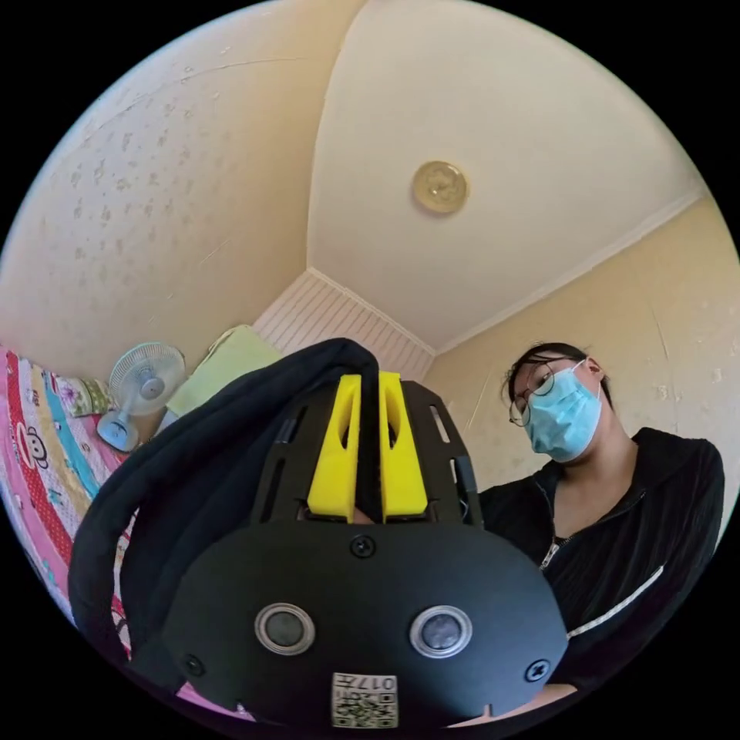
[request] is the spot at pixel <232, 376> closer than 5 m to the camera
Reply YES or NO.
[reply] YES
